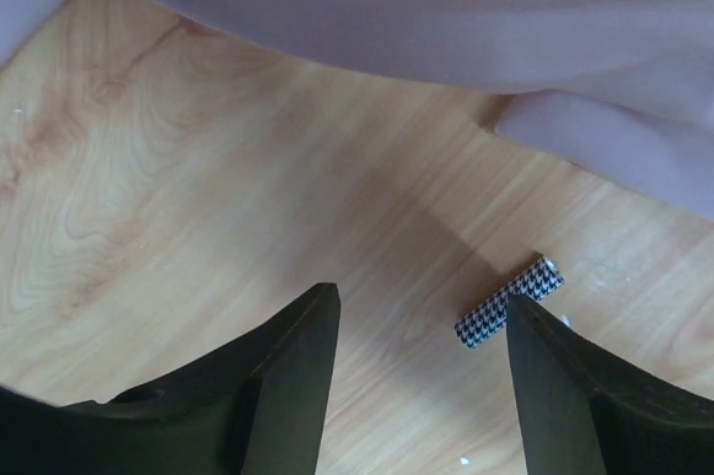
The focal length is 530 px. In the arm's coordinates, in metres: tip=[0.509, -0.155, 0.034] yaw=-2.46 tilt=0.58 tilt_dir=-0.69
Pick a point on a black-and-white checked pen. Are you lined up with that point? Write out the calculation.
Black-and-white checked pen: pixel (537, 281)
Going straight down, the gripper lands at: (426, 278)
Error right in the picture ≈ 0.033 m
Error up in the picture ≈ 0.001 m
Picture right, in the arm's axes = (cos(yaw), sin(yaw)) = (cos(-2.46), sin(-2.46)) = (-0.777, -0.630)
Picture up, in the arm's axes = (-sin(yaw), cos(yaw)) = (0.630, -0.777)
Move = error right × picture right + error up × picture up = 0.033 × (-0.777, -0.630) + 0.001 × (0.630, -0.777) = (-0.025, -0.022) m
Goal = tip + move = (0.509, -0.155) + (-0.025, -0.022) = (0.484, -0.177) m
Length of the move = √((-0.025)² + (-0.022)²) = 0.033 m
Lined up (within 0.02 m)? 0.033 ≥ 0.02, so no
